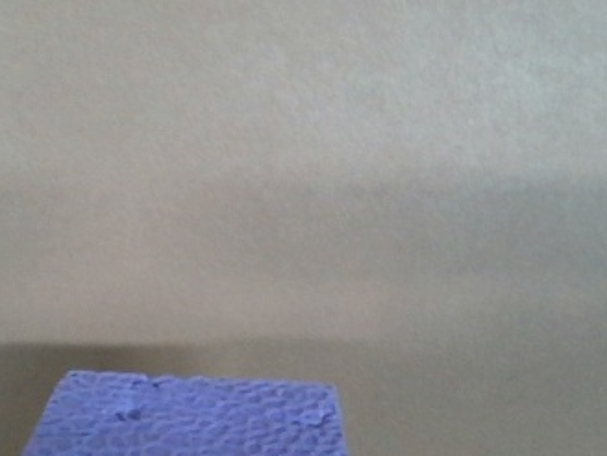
Operator: What is the direct line distance between the spot at column 106, row 393 and the spot at column 317, row 217? In cm, please. No need to be exact.
Robot: 9
Operator: I need to know: is the spot at column 395, row 164 over 40 centimetres from the camera?
Robot: no
Operator: In this picture, how far from the camera is the spot at column 28, row 427? In cm, please. No need to be exact.
Robot: 20
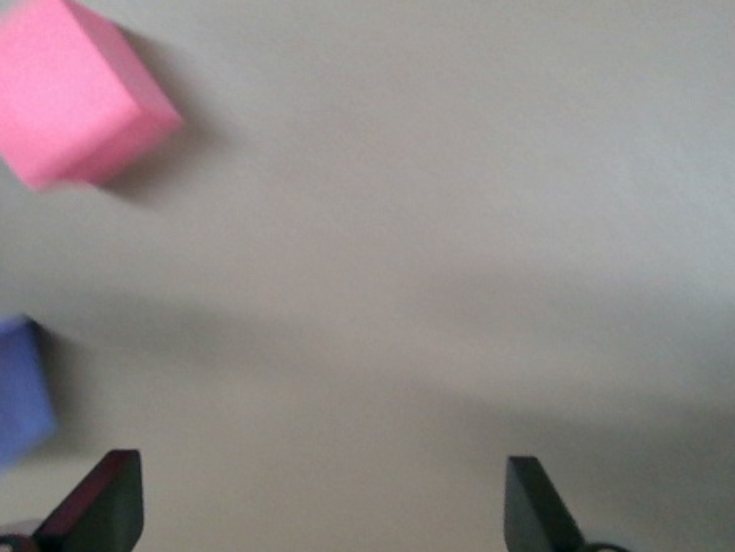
Operator: What is the direct line distance between the spot at column 554, row 206 and the spot at column 474, row 244? In cm, please. No need to be exact.
Robot: 4
Operator: I need to know: is the spot at column 672, row 487 over 62 centimetres from the camera?
Robot: no
Operator: In this picture, how far from the camera is the spot at column 554, row 206? In cm, please. No need to be exact.
Robot: 31
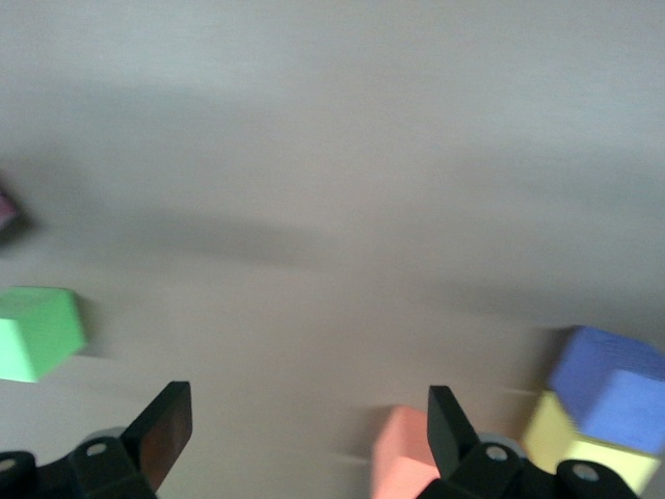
Operator: What is the direct line distance between the spot at column 413, row 33 and the spot at column 378, row 234? In cm, please. No need to be exact.
Robot: 15
Operator: I need to know: is the spot at column 259, row 219 over 69 centimetres from the camera?
Robot: no
Operator: In this picture, how far from the camera is the spot at column 413, row 33? In cm, please. No need to be exact.
Robot: 27
